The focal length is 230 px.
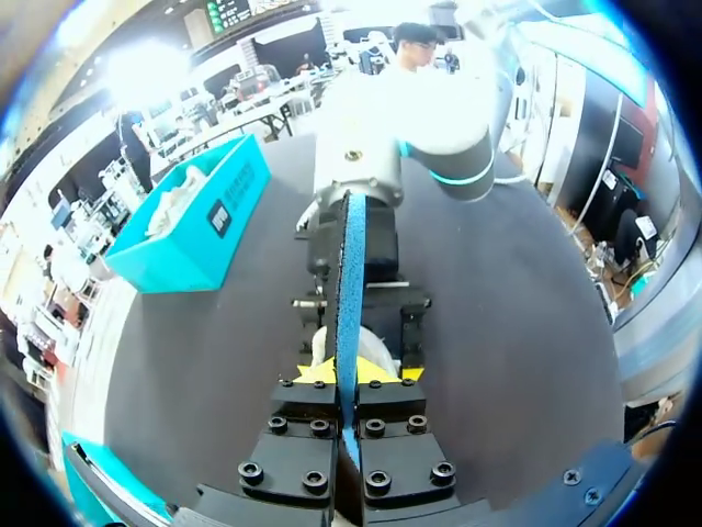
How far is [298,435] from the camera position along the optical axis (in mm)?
62

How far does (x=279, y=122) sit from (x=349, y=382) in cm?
220.2

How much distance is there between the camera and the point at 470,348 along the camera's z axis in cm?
23.3

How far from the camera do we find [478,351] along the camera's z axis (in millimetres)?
228

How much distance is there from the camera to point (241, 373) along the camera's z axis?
0.261 m

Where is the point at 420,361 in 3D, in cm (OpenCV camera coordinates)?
(6.5, 8.4, 19.1)

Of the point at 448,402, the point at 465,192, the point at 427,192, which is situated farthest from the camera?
the point at 427,192

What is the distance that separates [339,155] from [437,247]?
20.2 cm

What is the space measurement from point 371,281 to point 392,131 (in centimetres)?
16.2

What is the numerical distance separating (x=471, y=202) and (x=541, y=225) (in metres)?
0.149

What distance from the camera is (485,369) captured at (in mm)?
213

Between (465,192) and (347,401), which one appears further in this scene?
(465,192)

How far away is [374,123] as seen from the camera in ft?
0.685

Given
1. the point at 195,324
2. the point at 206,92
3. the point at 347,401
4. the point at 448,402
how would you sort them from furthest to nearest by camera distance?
the point at 206,92 > the point at 195,324 > the point at 448,402 > the point at 347,401

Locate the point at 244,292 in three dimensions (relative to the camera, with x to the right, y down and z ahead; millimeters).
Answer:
(-167, 38, 343)

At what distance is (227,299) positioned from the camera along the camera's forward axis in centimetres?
34.0

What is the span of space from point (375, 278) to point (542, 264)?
11.36 inches

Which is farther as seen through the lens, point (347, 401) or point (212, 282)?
point (212, 282)

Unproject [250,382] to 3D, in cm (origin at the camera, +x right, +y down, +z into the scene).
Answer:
(-12.5, 14.5, 25.2)

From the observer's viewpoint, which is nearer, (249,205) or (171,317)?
(171,317)

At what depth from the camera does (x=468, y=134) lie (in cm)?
18.5

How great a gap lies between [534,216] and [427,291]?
0.931 feet

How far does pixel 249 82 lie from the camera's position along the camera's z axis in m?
3.534
